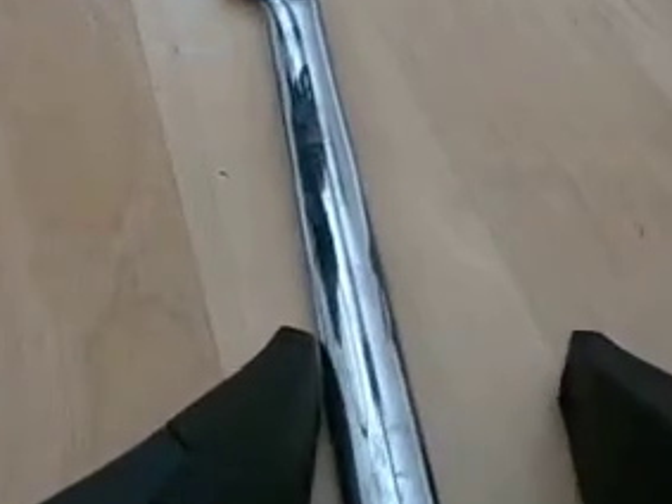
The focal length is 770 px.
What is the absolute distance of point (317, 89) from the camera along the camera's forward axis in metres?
0.129

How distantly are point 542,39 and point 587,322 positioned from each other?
59mm

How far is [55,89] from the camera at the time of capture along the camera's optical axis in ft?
0.448

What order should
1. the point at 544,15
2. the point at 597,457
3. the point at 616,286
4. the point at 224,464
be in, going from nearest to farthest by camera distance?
1. the point at 224,464
2. the point at 597,457
3. the point at 616,286
4. the point at 544,15

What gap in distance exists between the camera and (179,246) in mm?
119

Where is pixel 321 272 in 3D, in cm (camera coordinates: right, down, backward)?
(-0.2, 0.3, -11.3)

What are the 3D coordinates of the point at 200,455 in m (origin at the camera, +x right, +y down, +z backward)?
(-0.012, 0.018, -0.069)

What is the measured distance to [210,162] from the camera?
127 millimetres

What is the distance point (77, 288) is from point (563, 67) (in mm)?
92

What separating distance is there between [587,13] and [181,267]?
0.092 meters

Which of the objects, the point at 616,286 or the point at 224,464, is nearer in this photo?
the point at 224,464

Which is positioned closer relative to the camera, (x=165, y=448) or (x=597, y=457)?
(x=165, y=448)

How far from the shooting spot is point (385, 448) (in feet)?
0.329

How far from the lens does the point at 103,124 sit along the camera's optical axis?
13.2 cm

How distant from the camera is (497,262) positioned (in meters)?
0.117

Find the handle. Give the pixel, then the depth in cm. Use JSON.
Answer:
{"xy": [369, 441], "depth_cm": 10.1}

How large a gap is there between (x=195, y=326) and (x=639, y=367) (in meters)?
0.061

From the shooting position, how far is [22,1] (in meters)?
0.148
